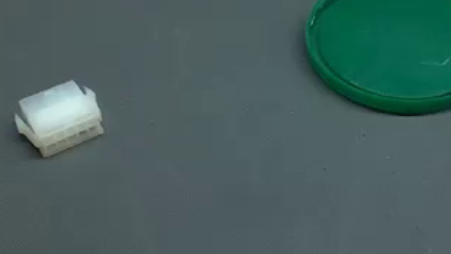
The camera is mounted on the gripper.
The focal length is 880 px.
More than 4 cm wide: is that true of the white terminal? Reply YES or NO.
NO

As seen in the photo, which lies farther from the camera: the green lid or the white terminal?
green lid

